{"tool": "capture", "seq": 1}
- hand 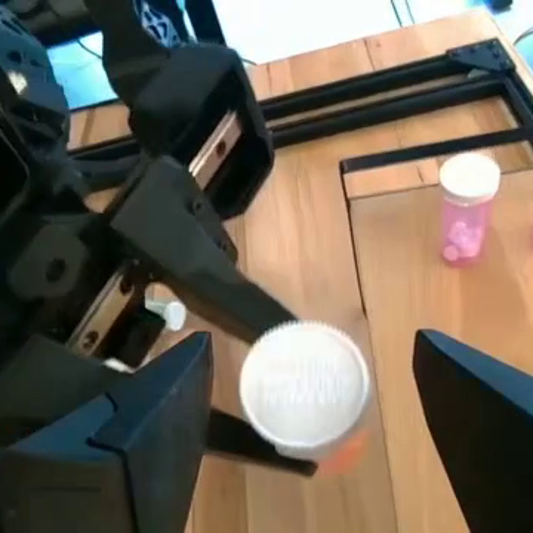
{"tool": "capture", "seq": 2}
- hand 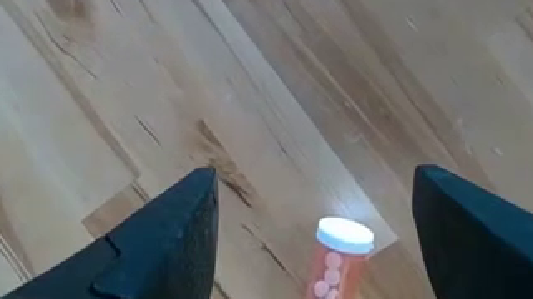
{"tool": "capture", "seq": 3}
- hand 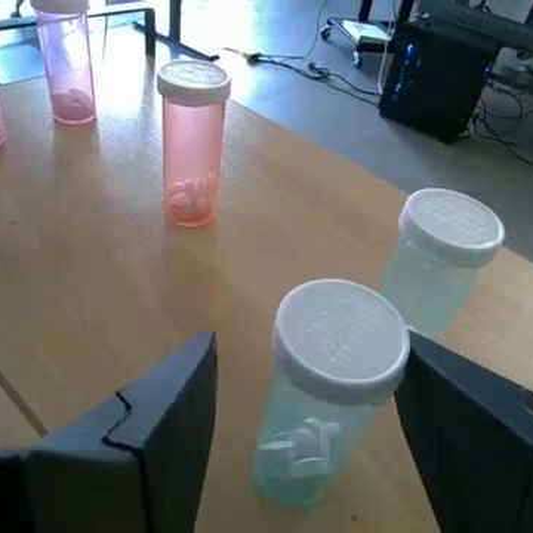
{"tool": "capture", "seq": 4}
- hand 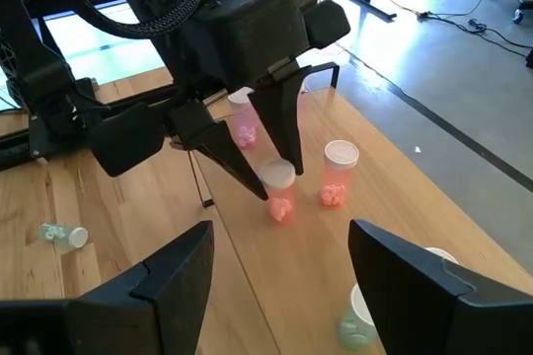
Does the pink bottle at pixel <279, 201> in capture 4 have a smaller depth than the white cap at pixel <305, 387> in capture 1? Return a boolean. False
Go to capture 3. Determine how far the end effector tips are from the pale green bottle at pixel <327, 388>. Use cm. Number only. 2.7
